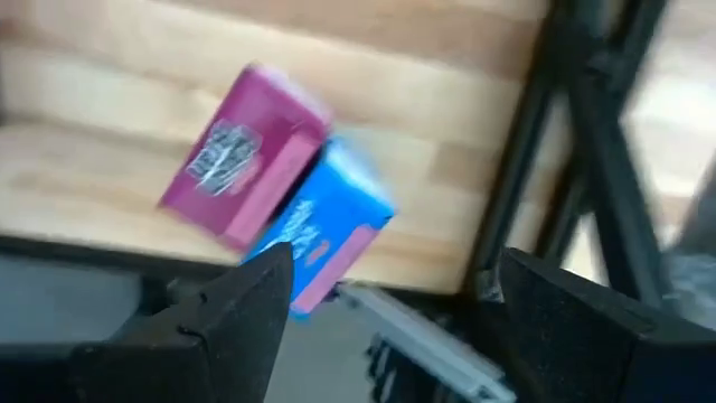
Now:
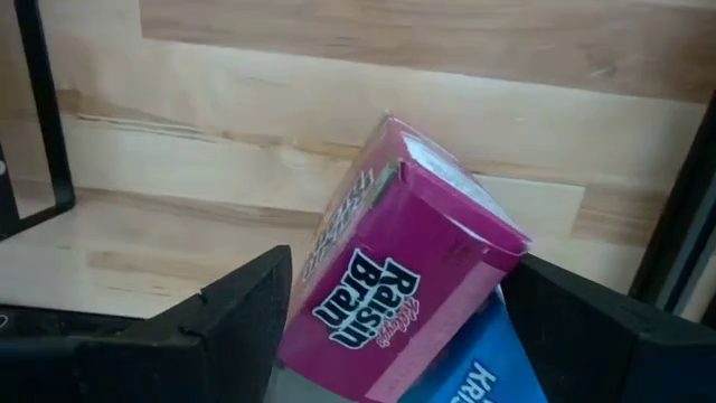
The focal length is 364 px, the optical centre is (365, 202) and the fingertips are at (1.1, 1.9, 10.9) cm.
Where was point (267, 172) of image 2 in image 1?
[183, 112]
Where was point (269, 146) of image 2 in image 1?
[186, 89]
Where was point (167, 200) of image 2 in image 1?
[90, 129]
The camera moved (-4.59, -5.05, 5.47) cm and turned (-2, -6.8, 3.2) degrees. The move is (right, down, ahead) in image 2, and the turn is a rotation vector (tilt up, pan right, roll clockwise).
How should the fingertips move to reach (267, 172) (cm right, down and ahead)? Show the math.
Match in image 1: (183, 112)
Lens distortion: small
Corrected for the turn = (183, 112) rotated by (2, 6.8, -3.2) degrees = (228, 112)
Disparity in y = 112 - 172 = -60 px
Pixels from centre = 112 - 202 = -90 px
Depth = (focal length × move down - pixels from centre × move ahead) / disparity = (364 × (-5.05) - (-90) × 5.47) / (-60) = (-1838.2 - (-492.3)) / (-60) = -1345.9 / (-60) = 22.4 cm
Right of the camera = (x - centre x) × depth / focal length = (267 - 365) × 22.4 / 364 = -6.0 cm
Down from the camera = (y - centre y) × depth / focal length = (172 - 202) × 22.4 / 364 = -1.8 cm
Offset = (right, down, depth) - fingertips = (-6.0, -1.8, 22.4) - (1.1, 1.9, 10.9) = (-7.1, -3.7, 11.5) cm
Between the fingers? no
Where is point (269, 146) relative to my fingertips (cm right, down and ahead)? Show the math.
Match in image 1: (186, 89)
Lens distortion: small
Corrected for the turn = (186, 89) rotated by (2, 6.8, -3.2) degrees = (229, 90)
Disparity in y = 90 - 146 = -56 px
Pixels from centre = 90 - 202 = -112 px
Depth = (focal length × move down - pixels from centre × move ahead) / disparity = (364 × (-5.05) - (-112) × 5.47) / (-56) = (-1838.2 - (-612.64)) / (-56) = -1225.56 / (-56) = 21.9 cm
Right of the camera = (x - centre x) × depth / focal length = (269 - 365) × 21.9 / 364 = -5.8 cm
Down from the camera = (y - centre y) × depth / focal length = (146 - 202) × 21.9 / 364 = -3.4 cm
Offset = (right, down, depth) - fingertips = (-5.8, -3.4, 21.9) - (1.1, 1.9, 10.9) = (-6.9, -5.3, 11.0) cm
Between the fingers? no
